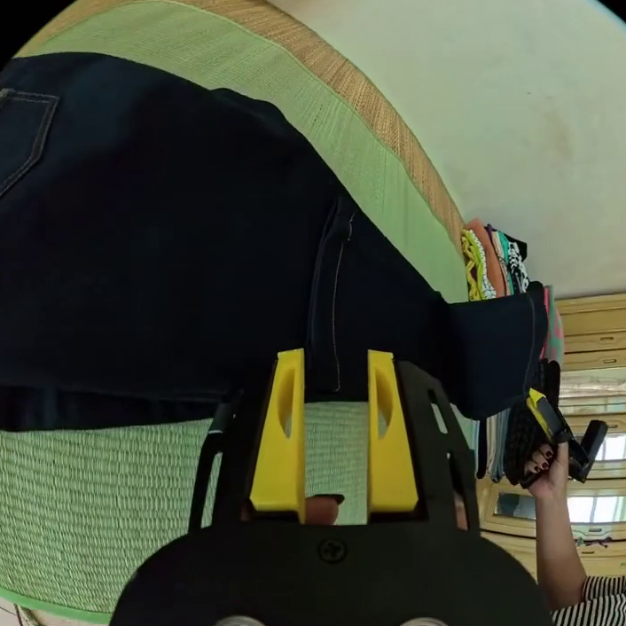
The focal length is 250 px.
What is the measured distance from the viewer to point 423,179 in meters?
0.75

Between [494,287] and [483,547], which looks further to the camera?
[494,287]

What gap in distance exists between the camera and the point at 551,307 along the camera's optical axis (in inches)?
40.06

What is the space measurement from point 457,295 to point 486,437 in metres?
0.54

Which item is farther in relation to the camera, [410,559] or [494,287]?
[494,287]

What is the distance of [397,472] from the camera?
6.0 cm

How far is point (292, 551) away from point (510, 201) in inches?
54.36

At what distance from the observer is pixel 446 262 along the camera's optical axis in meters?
0.74

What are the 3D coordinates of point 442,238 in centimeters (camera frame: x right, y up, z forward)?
(41.4, 26.2, 74.6)

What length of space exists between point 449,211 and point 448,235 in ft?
0.62

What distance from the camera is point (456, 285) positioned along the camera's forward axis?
77.7 centimetres

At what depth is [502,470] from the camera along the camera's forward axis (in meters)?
0.69

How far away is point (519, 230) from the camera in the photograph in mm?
996

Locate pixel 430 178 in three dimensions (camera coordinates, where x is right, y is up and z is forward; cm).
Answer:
(41.9, 52.2, 81.6)

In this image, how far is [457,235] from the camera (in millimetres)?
917

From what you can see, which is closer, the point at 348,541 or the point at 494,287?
the point at 348,541

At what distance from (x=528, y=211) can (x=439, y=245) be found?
71.2 cm

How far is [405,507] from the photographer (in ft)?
0.17

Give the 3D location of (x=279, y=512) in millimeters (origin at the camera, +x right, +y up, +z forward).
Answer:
(-10, -54, 54)

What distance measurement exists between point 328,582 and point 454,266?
943 millimetres

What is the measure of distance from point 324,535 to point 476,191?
1303 millimetres
